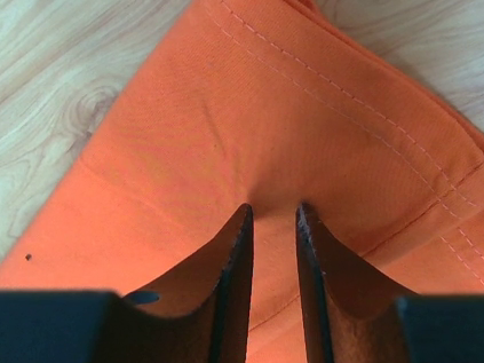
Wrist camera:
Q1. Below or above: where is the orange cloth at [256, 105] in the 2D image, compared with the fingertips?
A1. Above

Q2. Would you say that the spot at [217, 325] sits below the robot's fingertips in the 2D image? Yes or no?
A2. Yes

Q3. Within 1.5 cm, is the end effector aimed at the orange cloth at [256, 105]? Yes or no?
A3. No

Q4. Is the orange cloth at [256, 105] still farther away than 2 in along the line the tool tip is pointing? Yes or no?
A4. No

